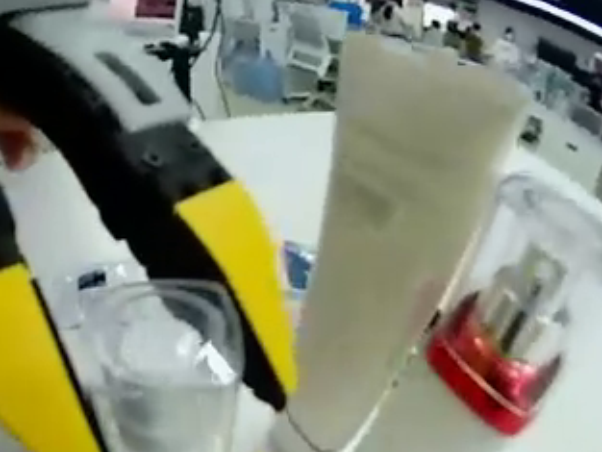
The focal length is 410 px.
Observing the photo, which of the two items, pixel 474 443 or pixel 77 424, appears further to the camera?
pixel 474 443

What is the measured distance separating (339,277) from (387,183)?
0.036 m

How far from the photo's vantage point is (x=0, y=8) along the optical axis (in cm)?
8.0

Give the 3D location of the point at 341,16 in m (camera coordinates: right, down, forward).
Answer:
(0.466, -1.796, 3.158)

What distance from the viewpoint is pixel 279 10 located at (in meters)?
3.358

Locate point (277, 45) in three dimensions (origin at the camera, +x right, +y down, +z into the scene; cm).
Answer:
(-10.2, -162.8, 340.4)

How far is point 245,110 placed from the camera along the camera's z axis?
3155mm

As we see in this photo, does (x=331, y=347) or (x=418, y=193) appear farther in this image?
(x=331, y=347)

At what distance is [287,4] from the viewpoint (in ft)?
10.731

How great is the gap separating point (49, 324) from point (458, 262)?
0.310 ft

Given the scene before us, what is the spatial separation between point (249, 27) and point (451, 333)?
4.151 meters

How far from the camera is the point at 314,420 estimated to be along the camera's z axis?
0.154 m

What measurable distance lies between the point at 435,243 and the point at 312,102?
3570 millimetres

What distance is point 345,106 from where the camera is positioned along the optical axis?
119 millimetres

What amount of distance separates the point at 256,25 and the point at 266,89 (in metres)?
0.796

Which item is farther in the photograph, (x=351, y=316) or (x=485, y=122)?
(x=351, y=316)

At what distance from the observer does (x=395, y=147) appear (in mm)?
107

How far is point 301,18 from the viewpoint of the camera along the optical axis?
3233 mm

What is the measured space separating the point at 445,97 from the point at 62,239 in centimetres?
32.2

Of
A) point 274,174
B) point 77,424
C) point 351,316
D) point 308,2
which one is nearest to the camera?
point 77,424

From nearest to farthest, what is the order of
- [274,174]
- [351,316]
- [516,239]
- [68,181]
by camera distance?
[516,239] < [351,316] < [68,181] < [274,174]

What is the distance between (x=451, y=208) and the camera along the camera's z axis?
98mm

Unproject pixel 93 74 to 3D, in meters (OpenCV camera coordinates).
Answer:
(-0.050, -0.042, 0.090)
